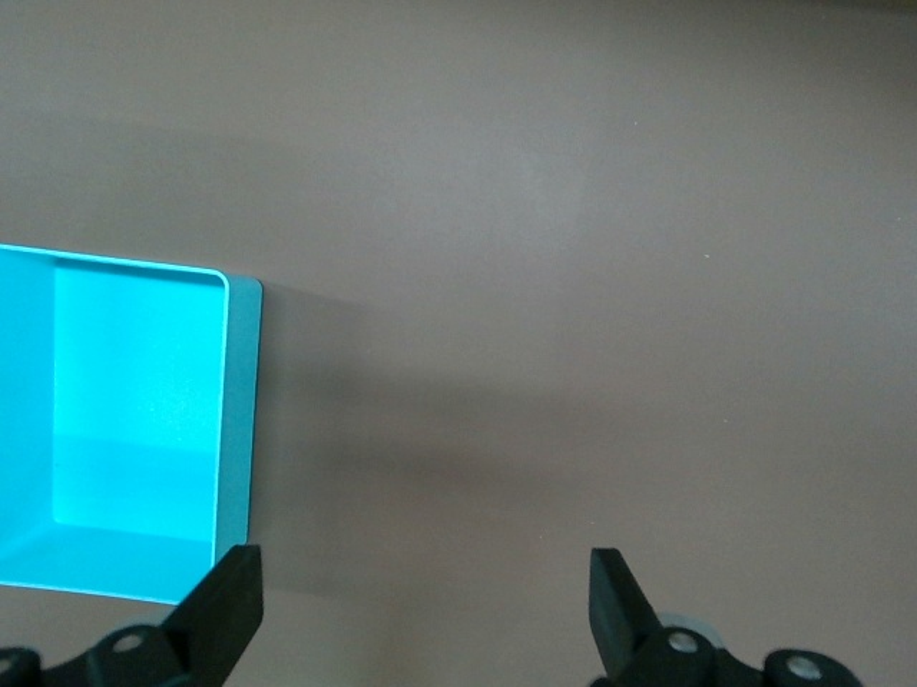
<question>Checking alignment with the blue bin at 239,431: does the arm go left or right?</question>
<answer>left</answer>
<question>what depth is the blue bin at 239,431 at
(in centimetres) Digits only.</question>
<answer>55.4</answer>
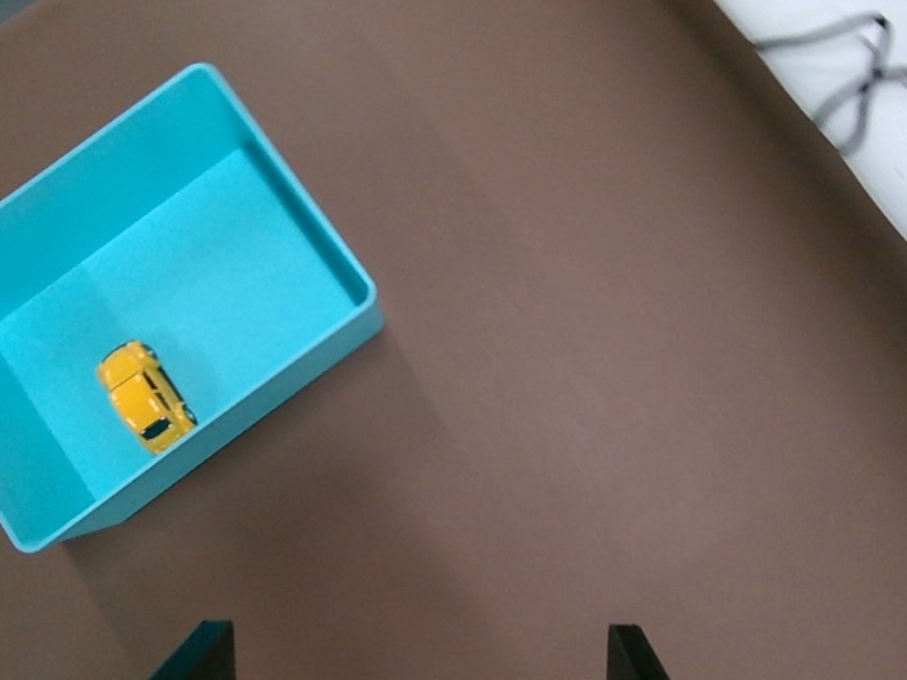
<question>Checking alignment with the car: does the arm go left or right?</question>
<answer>left</answer>
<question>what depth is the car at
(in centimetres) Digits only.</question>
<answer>52.5</answer>
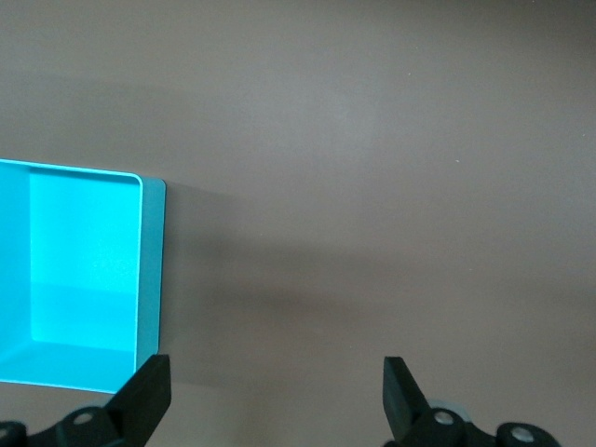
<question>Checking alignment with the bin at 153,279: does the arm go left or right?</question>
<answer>left</answer>
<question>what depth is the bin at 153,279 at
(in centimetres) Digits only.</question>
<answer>55.7</answer>
